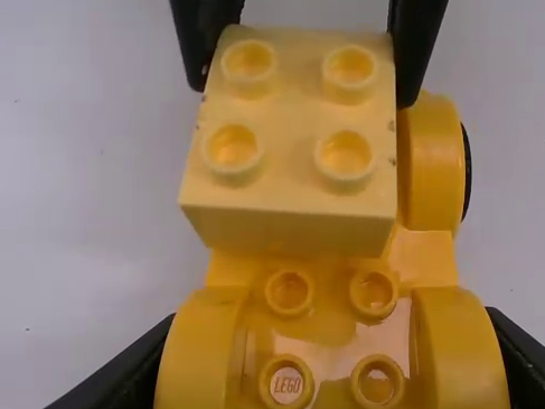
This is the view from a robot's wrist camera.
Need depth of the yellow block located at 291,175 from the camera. Approx. 69 mm.
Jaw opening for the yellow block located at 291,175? Approx. 33 mm.
